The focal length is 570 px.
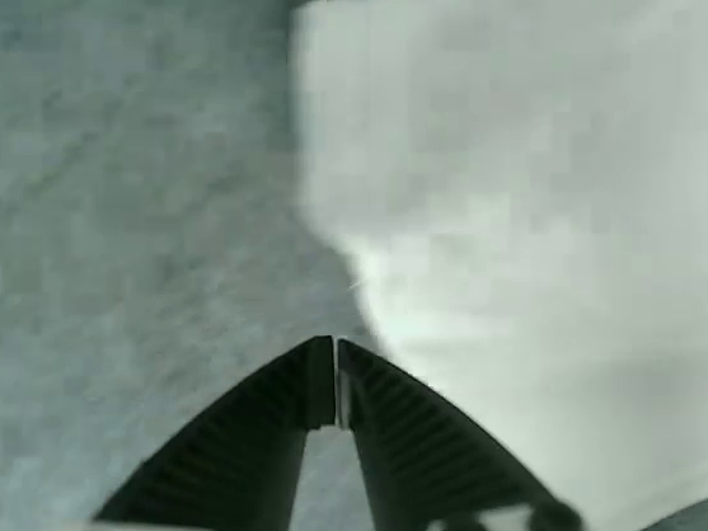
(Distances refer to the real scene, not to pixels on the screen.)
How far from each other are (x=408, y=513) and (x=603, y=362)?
132 millimetres

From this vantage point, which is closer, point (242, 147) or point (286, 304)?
point (242, 147)

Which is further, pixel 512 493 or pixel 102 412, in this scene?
pixel 102 412

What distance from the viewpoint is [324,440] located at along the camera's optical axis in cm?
20.5

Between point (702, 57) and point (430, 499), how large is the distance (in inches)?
5.30

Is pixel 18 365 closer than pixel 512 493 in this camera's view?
No

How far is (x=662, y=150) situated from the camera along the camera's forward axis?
159 millimetres

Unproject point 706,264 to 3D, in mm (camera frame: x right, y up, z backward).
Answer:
(108, 0, -175)

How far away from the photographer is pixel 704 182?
0.163 metres

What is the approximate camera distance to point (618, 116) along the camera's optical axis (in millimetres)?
154

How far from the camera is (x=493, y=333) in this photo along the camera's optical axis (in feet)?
0.609

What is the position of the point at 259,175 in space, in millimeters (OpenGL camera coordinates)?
(-27, 25, -162)

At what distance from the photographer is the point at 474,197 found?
0.540 feet

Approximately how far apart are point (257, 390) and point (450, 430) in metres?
0.038

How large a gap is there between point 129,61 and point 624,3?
12.6 centimetres

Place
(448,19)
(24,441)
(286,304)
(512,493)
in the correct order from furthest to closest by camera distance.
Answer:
1. (24,441)
2. (286,304)
3. (448,19)
4. (512,493)

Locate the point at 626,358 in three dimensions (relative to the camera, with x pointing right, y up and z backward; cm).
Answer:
(9.1, -3.1, -19.1)

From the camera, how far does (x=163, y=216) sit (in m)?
0.167

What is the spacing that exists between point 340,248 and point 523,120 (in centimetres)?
6.3

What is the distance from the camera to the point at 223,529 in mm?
80

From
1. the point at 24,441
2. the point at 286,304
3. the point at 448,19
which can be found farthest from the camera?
the point at 24,441

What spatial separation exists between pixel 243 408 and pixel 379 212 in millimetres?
78

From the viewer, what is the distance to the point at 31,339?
18.5 centimetres
